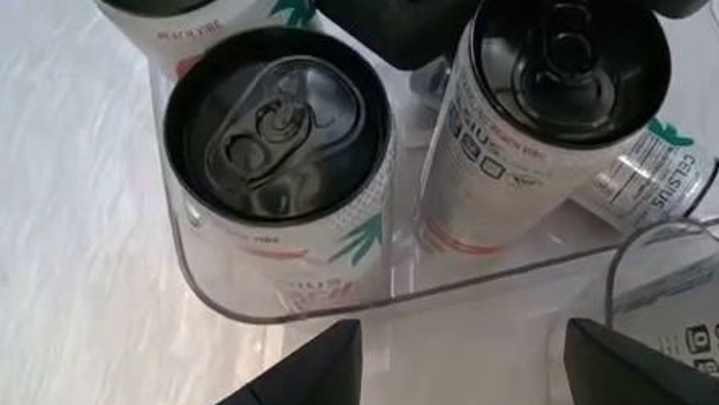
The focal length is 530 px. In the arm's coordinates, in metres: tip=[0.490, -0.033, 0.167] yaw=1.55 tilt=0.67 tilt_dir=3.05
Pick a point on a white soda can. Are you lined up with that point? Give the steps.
White soda can: pixel (561, 72)
Spot straight below the gripper: (419, 388)
Error right in the image: about 0.028 m
Error up in the image: about 0.074 m
Image right, in the arm's axes = (cos(yaw), sin(yaw)) = (cos(1.55), sin(1.55)) = (0.021, 1.000)
Image up, in the arm's axes = (-sin(yaw), cos(yaw)) = (-1.000, 0.021)
Move = error right * image right + error up * image up = 0.028 * (0.021, 1.000) + 0.074 * (-1.000, 0.021) = (-0.073, 0.030) m
Target = tip + move = (0.490, -0.033) + (-0.073, 0.030) = (0.417, -0.003) m
Length of the move = sqrt((-0.073)^2 + 0.030^2) = 0.079 m
Lined up (within 0.02 m)? 0.079 >= 0.02, so no
